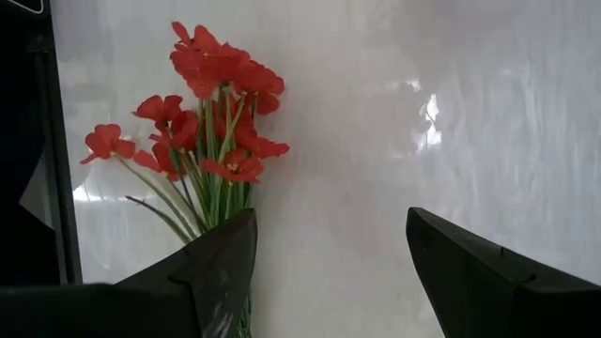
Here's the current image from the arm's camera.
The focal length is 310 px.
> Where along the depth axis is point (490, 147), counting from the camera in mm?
194
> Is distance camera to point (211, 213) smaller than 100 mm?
No
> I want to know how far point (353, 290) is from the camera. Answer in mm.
205
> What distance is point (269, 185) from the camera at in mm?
213
